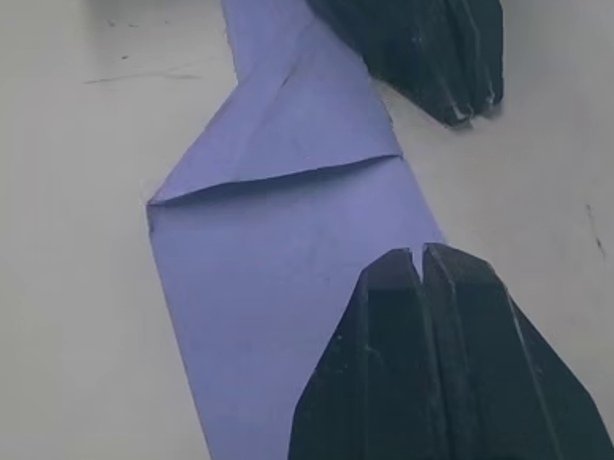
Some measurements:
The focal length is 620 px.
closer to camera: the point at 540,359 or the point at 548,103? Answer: That's the point at 540,359.
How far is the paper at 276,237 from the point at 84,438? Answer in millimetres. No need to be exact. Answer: Close to 42 millimeters.
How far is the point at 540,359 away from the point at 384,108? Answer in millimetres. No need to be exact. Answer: 64 millimeters
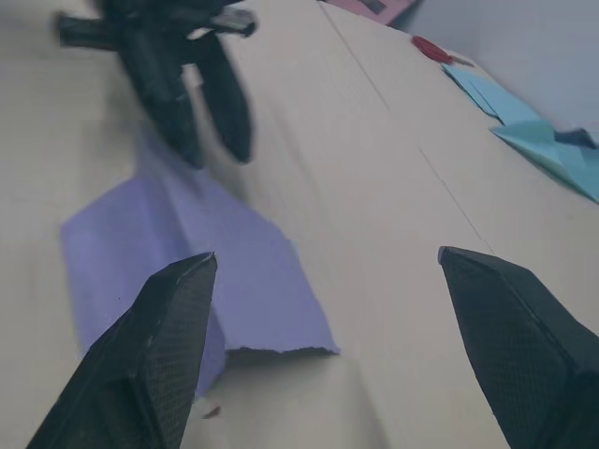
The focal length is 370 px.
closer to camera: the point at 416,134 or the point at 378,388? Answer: That's the point at 378,388.
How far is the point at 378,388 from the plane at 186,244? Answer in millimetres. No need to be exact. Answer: Close to 106 millimeters.
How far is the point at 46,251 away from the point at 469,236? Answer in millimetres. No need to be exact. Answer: 269 millimeters
